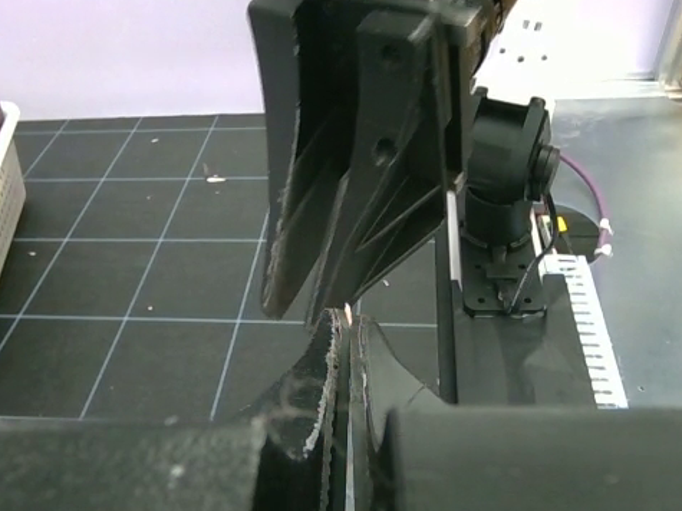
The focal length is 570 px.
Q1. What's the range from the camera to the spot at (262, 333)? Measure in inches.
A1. Its depth is about 19.7 in.

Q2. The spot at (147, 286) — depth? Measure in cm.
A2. That's 55.3 cm.

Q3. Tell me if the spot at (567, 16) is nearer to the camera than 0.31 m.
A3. no

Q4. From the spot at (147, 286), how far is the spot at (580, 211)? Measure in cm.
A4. approx 44.0 cm

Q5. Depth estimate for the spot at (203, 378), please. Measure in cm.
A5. Looks like 47.3 cm.

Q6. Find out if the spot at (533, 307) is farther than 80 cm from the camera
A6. no

